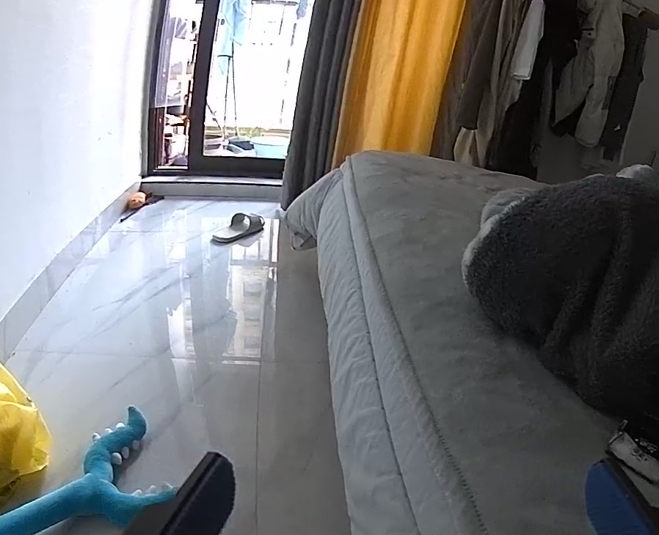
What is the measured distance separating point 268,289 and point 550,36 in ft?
4.716

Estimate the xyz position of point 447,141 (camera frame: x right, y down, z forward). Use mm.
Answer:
(486, -556, 1848)

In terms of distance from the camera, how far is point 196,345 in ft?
3.581

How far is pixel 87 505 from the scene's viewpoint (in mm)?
603

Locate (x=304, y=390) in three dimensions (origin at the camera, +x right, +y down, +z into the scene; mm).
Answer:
(-60, 270, 977)

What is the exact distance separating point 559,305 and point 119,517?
0.716 m

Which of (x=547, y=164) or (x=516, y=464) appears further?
(x=547, y=164)

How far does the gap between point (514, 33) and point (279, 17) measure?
43.22 inches

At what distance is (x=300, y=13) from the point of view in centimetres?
195.3

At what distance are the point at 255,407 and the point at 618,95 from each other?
1.959 m

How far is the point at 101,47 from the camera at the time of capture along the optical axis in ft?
4.485

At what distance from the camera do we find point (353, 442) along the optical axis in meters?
0.487

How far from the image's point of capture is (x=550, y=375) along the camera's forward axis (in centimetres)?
38.6

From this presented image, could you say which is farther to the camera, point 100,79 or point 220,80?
point 220,80

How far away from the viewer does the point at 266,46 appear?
202.8cm

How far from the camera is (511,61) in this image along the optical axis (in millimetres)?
1538

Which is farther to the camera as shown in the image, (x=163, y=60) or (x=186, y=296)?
(x=163, y=60)

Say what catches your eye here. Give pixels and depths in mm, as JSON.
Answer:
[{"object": "slipper", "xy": [238, 228], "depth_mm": 1734}, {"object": "tiled floor", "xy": [175, 303], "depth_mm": 1256}, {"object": "bed", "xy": [448, 362], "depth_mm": 399}]
